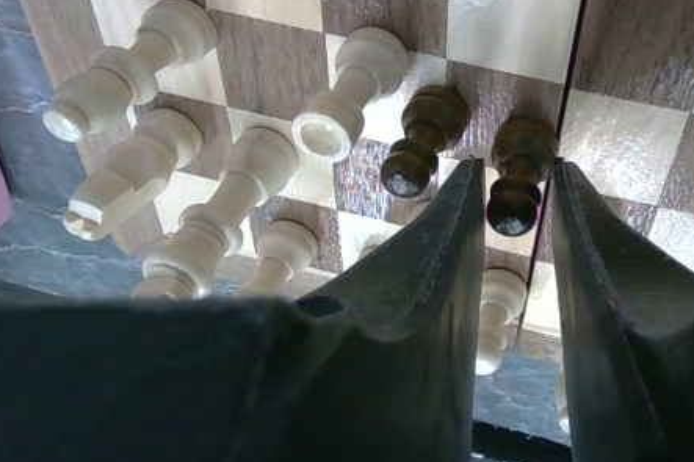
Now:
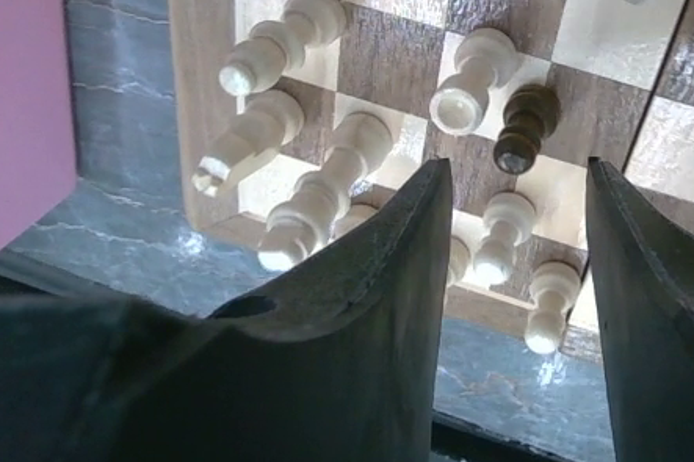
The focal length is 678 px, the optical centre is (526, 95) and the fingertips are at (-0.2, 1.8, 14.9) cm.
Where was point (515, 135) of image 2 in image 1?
[403, 153]
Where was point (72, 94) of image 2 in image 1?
out of view
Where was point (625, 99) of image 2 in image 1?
[537, 95]
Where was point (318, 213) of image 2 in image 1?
[199, 256]
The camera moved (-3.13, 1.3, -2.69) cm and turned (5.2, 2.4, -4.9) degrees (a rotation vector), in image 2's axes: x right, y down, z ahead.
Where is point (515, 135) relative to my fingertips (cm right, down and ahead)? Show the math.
Match in image 1: (403, 153)
Lens distortion: small
Corrected for the turn = (403, 153) rotated by (-5.2, -2.4, 4.9) degrees = (365, 204)
Shift in x = 365 - 515 = -150 px
Pixels from centre = 365 - 526 = -161 px
Depth = (focal length * move right - pixels from centre * move ahead) / shift = (678 * (-3.13) - (-161) * (-2.69)) / (-150) = (-2122.14 - 433.09) / (-150) = -2555.23 / (-150) = 17.0 cm
Right of the camera = (x - centre x) * depth / focal length = (515 - 526) * 17.0 / 678 = -0.3 cm
Down from the camera = (y - centre y) * depth / focal length = (135 - 95) * 17.0 / 678 = 1.0 cm
From the fingertips = (right, down, depth) - fingertips = (-0.3, 1.0, 17.0) - (-0.2, 1.8, 14.9) = (-0.1, -0.8, 2.1) cm
Would closing now pinch that exact spot? no
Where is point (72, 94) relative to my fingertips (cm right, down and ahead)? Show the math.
Match in image 1: out of view, so can't triangulate
Depth: about 26.1 cm
Right of the camera: about -17.7 cm
Down from the camera: about 0.0 cm
From the fingertips = (right, down, depth) - fingertips = (-17.7, 0.0, 26.1) - (-0.2, 1.8, 14.9) = (-17.5, -1.8, 11.2) cm
Would closing now pinch that exact spot? no
